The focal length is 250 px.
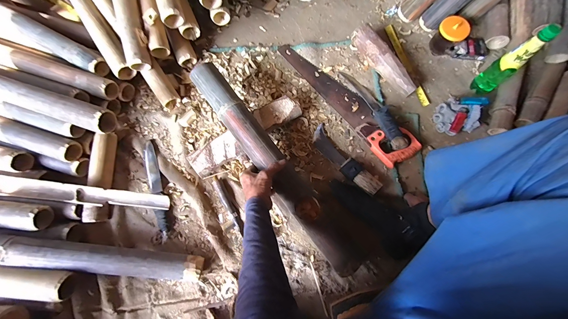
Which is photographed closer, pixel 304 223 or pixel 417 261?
pixel 417 261

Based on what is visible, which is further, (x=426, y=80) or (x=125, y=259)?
(x=426, y=80)

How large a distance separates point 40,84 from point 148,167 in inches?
13.34

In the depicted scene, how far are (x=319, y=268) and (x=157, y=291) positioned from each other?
397mm

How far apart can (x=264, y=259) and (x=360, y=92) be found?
1.836 feet

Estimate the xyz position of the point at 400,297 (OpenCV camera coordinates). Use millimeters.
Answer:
(177, 212, 381)

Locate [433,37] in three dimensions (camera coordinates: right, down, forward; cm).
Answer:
(46.2, -37.9, 77.3)

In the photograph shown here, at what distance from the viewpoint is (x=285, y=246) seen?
63.3cm

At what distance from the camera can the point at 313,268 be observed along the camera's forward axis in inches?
24.08

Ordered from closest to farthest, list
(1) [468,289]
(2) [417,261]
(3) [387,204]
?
(1) [468,289], (2) [417,261], (3) [387,204]

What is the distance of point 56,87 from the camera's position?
634 millimetres

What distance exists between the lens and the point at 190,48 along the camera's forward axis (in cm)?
73.5

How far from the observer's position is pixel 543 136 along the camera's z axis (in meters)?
0.285

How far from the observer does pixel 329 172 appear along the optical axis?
685mm

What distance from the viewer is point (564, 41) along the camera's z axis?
0.670 meters

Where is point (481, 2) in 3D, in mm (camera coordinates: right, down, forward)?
(564, -448, 713)

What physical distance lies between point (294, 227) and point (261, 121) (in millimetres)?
295

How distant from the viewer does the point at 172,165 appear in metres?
0.687

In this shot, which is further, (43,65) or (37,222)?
(43,65)

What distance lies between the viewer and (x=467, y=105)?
693 mm

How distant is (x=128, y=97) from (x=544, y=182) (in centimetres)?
89.2

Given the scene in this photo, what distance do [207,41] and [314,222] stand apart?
0.651 metres

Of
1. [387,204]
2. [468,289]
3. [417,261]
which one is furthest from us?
[387,204]
